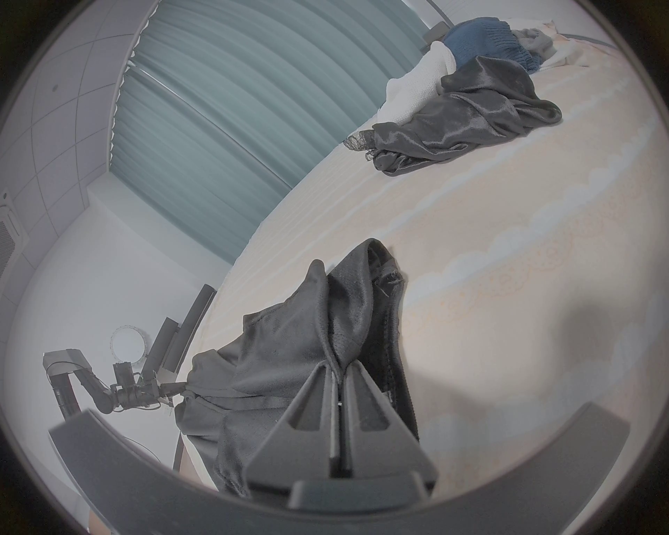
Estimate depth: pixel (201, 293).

approximately 79.6 in

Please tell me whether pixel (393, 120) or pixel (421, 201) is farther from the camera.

pixel (393, 120)

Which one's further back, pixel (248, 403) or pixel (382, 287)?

pixel (248, 403)

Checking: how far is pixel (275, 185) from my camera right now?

approximately 59.8 in

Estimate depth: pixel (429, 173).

approximately 6.3 in

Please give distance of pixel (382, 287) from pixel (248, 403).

approximately 7.1 in

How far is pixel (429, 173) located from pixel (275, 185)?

approximately 64.3 in

